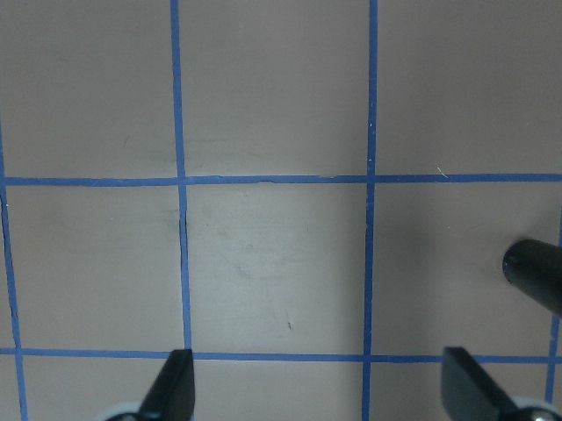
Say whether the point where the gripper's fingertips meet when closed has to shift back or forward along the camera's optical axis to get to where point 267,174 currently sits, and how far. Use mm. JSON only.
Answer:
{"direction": "forward", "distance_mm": 355}

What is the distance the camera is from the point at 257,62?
0.497 metres

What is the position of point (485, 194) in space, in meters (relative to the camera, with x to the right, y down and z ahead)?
(0.249, -0.019, 0.505)

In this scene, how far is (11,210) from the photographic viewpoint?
53.8 cm

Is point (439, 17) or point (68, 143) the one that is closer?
point (439, 17)

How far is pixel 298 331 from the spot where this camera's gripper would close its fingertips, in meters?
0.394

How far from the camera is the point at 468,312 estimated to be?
0.526 metres

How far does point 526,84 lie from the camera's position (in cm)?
48.5

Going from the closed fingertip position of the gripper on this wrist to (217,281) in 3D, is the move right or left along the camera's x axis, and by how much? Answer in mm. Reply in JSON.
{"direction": "left", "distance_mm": 101}

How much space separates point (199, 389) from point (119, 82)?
42.0 centimetres

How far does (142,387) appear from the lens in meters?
0.561

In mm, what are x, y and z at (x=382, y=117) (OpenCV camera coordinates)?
(120, -114, 499)

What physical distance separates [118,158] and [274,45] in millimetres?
244

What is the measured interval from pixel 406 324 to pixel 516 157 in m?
0.251

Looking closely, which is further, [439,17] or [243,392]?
[243,392]

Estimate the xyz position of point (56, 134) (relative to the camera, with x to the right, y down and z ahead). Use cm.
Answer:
(-29.4, -9.7, 52.2)

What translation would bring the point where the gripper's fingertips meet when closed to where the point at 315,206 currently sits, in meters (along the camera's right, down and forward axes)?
(0.027, -0.063, 0.357)

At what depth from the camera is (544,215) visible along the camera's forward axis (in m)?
0.506

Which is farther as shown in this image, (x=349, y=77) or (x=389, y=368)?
(x=389, y=368)

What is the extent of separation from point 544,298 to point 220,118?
1.370 ft

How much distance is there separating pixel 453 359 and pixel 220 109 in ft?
1.421

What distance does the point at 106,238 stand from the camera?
53.6cm

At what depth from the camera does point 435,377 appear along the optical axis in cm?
54.0

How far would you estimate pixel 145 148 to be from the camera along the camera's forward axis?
20.41 inches

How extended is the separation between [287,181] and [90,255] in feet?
0.919
